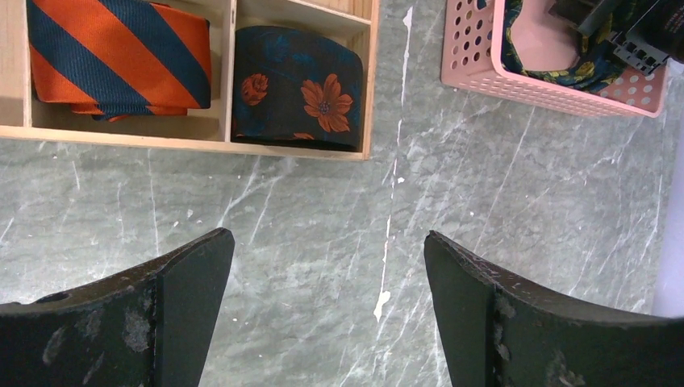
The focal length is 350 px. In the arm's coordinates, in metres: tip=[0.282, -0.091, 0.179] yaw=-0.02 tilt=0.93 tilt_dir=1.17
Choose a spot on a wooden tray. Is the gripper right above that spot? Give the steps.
Wooden tray: at (343, 19)
Where the gripper would land: (246, 206)
Gap right in the picture ≈ 0.064 m
Gap up in the picture ≈ 0.151 m
Picture right, in the arm's axes = (cos(yaw), sin(yaw)) = (cos(-0.02), sin(-0.02)) = (1.000, -0.020)
Picture up, in the arm's axes = (-sin(yaw), cos(yaw)) = (0.020, 1.000)
Move = gap right × picture right + gap up × picture up = 0.064 × (1.000, -0.020) + 0.151 × (0.020, 1.000) = (0.067, 0.150) m
Goal = tip + move = (0.282, -0.091) + (0.067, 0.150) = (0.349, 0.059) m
Length of the move = √(0.067² + 0.150²) = 0.164 m
Lined up (within 0.02 m)? 0.164 ≥ 0.02, so no
